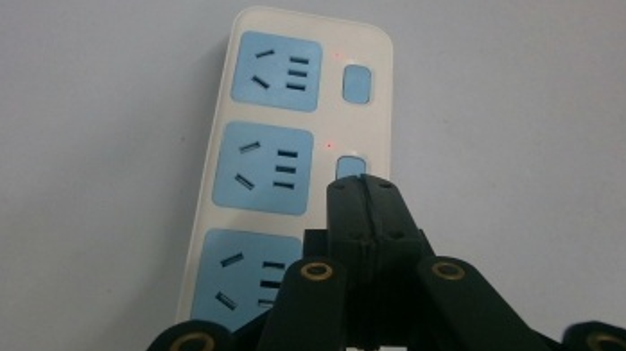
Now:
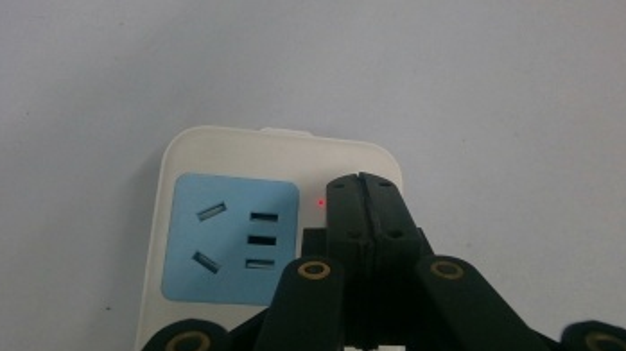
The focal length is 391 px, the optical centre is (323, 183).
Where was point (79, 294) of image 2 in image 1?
[163, 129]
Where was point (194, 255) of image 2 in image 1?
[253, 79]
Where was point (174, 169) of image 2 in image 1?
[241, 29]
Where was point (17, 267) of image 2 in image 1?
[121, 109]
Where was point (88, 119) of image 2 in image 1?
[173, 20]
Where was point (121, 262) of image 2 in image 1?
[192, 111]
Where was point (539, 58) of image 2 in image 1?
[498, 3]
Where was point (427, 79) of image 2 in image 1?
[414, 12]
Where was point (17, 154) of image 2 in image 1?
[124, 39]
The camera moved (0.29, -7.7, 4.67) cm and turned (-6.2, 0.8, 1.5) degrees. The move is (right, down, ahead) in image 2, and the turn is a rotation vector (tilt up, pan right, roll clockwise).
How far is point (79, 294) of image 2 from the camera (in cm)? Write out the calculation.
Same point in image 1: (163, 129)
Lens distortion: small
Corrected for the turn = (163, 129) rotated by (6.2, -0.8, -1.5) degrees = (151, 89)
Disparity in y = 89 - 294 = -205 px
Pixels from centre = 89 - 183 = -94 px
Depth = (focal length × move down - pixels from centre × move ahead) / disparity = (391 × (-7.7) - (-94) × 4.67) / (-205) = (-3010.7 - (-438.98)) / (-205) = -2571.72 / (-205) = 12.5 cm
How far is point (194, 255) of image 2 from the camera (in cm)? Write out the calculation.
Same point in image 1: (253, 79)
Lens distortion: small
Corrected for the turn = (253, 79) rotated by (6.2, -0.8, -1.5) degrees = (241, 34)
Disparity in y = 34 - 255 = -221 px
Pixels from centre = 34 - 183 = -149 px
Depth = (focal length × move down - pixels from centre × move ahead) / disparity = (391 × (-7.7) - (-149) × 4.67) / (-221) = (-3010.7 - (-695.83)) / (-221) = -2314.87 / (-221) = 10.5 cm
